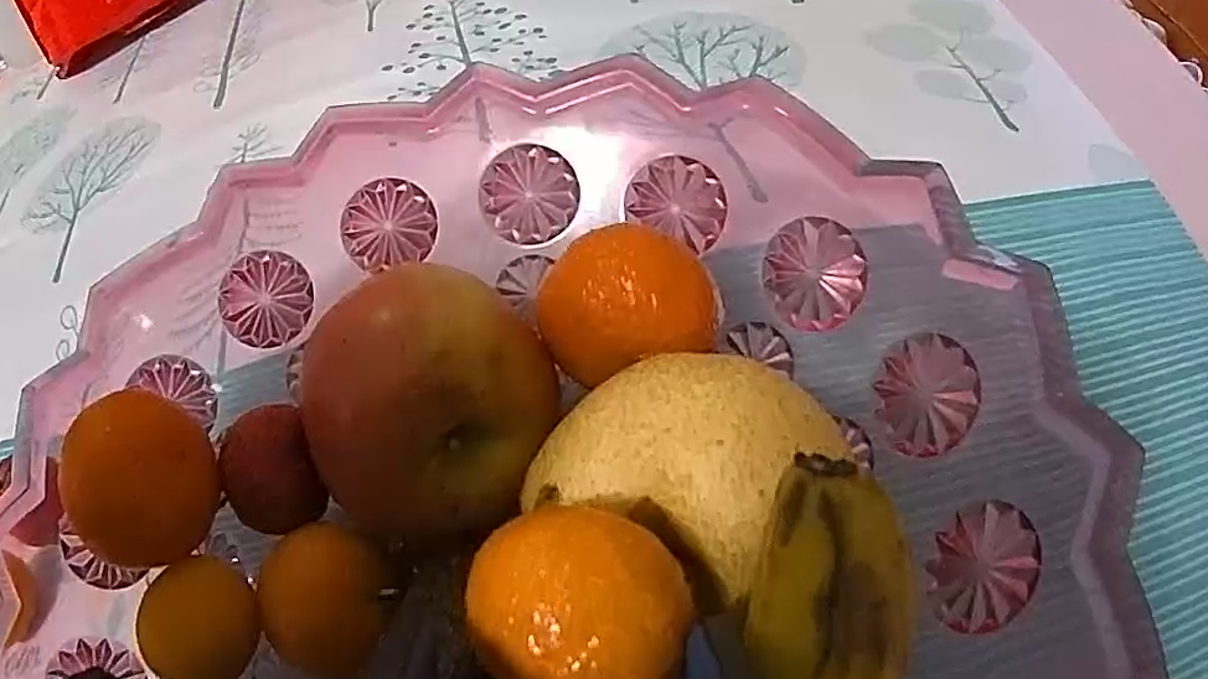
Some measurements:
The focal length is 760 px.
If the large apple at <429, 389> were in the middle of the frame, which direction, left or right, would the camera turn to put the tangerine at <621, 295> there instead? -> right
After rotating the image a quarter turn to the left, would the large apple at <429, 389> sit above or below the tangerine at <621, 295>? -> below
